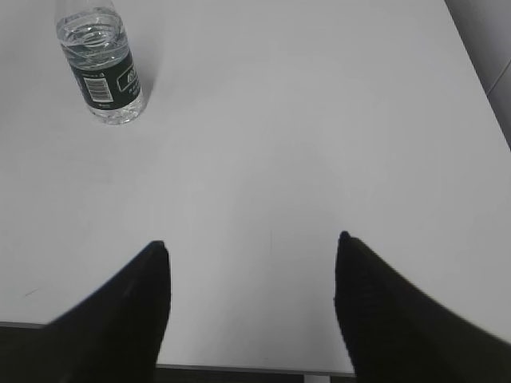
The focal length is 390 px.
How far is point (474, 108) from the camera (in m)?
0.48
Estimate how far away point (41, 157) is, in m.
0.41
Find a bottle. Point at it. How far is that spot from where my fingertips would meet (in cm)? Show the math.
Where the fingertips would meet: at (253, 259), depth: about 12.1 cm
Bottle: at (102, 64), depth: about 37.1 cm
Ahead = object depth - fingertip depth = 37.1 - 12.1 = 25.0 cm
Right of the fingertips: about -14.4 cm
Down from the fingertips: about -13.1 cm
Distance = sqrt(ahead^2 + right^2 + down^2) = sqrt(25.0^2 + (-14.4)^2 + (-13.1)^2) = 31.7 cm
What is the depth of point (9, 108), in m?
0.45
